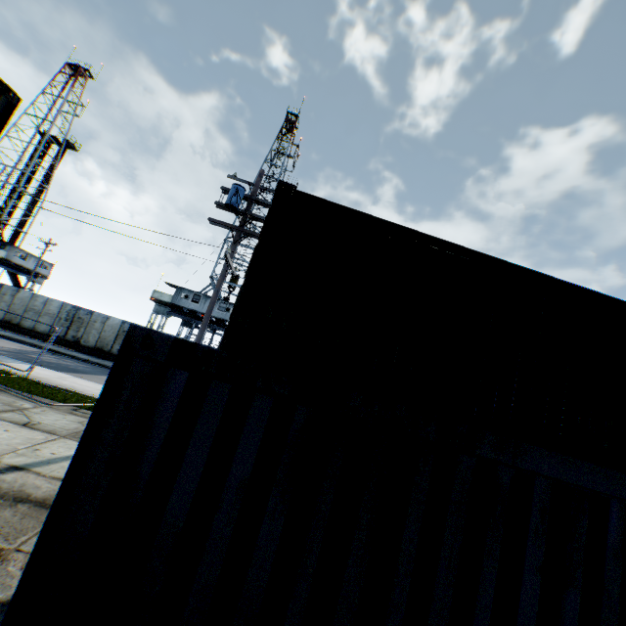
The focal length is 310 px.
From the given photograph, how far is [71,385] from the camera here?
13125mm

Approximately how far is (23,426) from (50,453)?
1.71 meters

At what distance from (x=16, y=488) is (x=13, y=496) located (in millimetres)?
272

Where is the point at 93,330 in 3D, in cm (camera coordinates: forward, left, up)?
(2553, 1791, -140)

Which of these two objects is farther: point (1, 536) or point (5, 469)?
point (5, 469)

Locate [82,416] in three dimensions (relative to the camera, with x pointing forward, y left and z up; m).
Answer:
(9.68, 7.12, -3.19)

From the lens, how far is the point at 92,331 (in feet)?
83.7

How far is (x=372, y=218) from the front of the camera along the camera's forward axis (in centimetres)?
543

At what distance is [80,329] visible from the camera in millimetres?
25438

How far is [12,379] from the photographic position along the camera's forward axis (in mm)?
11180

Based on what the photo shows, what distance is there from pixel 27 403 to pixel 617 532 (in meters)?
12.9

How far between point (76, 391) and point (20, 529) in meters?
9.80

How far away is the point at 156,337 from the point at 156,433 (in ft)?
2.00

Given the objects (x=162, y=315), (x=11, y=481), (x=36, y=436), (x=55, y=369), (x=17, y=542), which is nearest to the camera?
(x=17, y=542)

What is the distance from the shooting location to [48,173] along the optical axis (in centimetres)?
4353

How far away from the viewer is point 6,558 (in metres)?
3.71

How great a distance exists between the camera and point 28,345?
21719mm

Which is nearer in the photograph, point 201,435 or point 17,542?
point 201,435

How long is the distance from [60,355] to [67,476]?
83.6ft

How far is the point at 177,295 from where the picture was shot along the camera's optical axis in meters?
30.3

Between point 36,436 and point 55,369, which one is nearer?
point 36,436

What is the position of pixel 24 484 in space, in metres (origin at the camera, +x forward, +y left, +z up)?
(5.28, 4.86, -2.89)

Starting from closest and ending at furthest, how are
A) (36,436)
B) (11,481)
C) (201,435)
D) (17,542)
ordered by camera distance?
(201,435)
(17,542)
(11,481)
(36,436)
